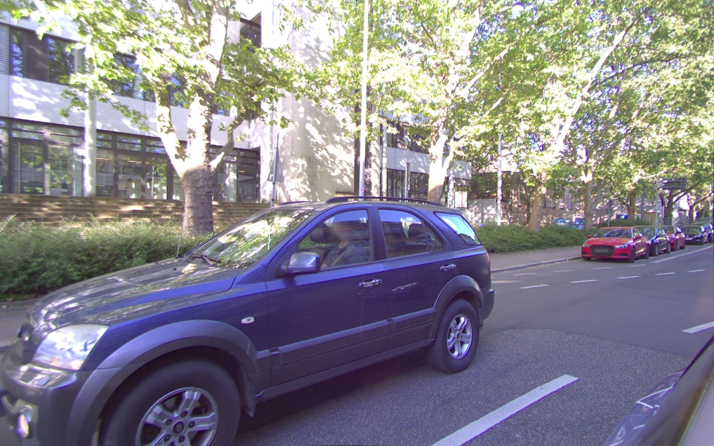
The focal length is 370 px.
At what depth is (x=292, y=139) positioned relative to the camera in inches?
751

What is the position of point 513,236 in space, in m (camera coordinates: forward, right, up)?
(17.43, 7.59, -0.82)

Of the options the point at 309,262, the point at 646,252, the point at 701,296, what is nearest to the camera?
the point at 309,262

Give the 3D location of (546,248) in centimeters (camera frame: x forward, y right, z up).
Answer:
(1864, 982, -145)

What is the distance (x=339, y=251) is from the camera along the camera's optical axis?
352 centimetres

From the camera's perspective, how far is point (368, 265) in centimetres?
454

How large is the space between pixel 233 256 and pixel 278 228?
42 centimetres

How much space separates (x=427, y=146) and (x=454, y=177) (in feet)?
76.0

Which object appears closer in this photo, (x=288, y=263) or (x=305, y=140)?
(x=288, y=263)

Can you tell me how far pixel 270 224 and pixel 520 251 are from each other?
16.2 meters

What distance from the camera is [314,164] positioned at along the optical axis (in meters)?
19.4

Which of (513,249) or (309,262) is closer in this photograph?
(309,262)

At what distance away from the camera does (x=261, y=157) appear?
2071 cm

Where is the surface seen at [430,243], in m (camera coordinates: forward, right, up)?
(3.89, 0.83, -0.25)

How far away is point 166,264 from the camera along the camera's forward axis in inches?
106

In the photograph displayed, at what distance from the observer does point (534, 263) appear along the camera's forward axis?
1360 cm

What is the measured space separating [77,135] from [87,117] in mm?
4425

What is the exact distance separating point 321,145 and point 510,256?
10.7m

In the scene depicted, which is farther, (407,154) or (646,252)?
(407,154)

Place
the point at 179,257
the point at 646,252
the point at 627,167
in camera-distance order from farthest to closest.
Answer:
the point at 627,167 → the point at 646,252 → the point at 179,257

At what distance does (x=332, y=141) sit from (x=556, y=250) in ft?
41.1

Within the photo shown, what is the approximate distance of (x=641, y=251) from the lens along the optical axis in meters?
15.2

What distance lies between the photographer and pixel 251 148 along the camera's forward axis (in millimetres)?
22344
